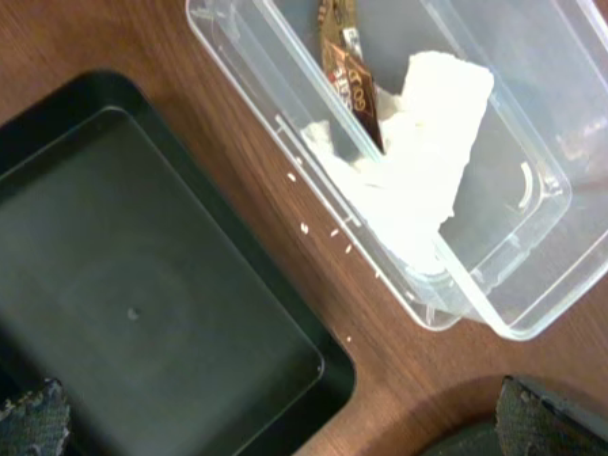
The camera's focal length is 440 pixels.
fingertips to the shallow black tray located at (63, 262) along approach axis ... 19.1 cm
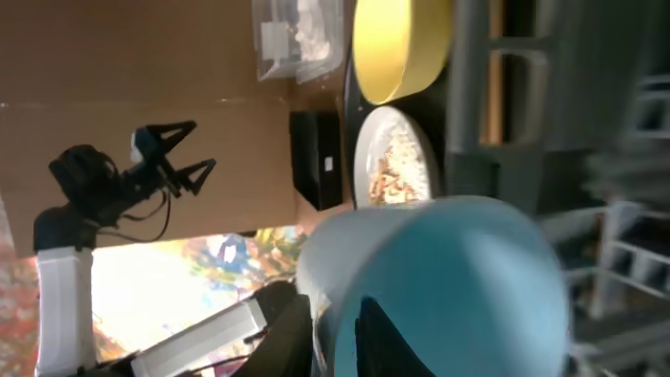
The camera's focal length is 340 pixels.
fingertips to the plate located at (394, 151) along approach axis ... 29.9 cm
